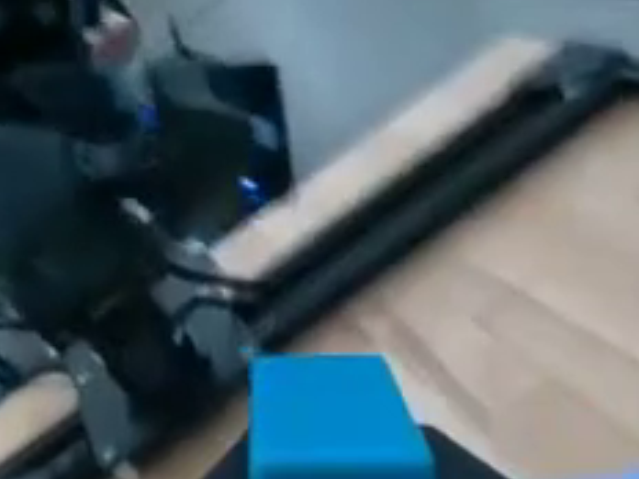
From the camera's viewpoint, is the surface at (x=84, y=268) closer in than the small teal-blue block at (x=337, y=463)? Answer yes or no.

no

